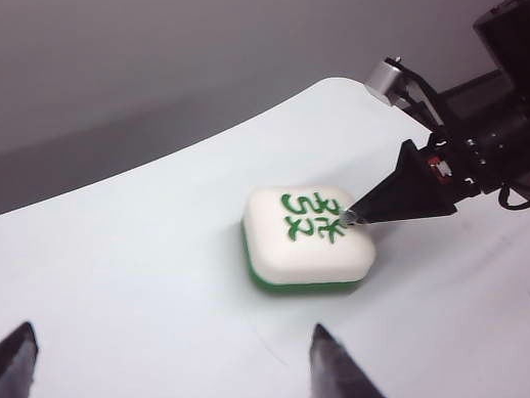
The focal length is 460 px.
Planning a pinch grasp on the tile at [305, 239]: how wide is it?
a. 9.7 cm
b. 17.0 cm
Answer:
a
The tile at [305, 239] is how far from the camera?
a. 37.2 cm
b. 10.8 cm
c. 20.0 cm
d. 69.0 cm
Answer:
a
